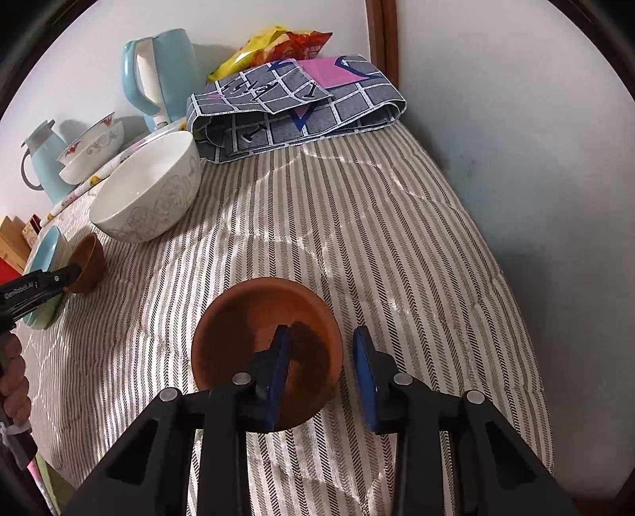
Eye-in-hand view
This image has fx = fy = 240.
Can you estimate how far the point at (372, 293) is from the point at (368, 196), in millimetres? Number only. 86
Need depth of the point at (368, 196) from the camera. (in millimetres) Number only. 188
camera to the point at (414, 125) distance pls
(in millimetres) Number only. 430
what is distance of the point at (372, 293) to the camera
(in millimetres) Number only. 145
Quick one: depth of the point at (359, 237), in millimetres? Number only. 167
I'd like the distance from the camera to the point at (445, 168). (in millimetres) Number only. 375
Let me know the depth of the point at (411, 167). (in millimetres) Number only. 204
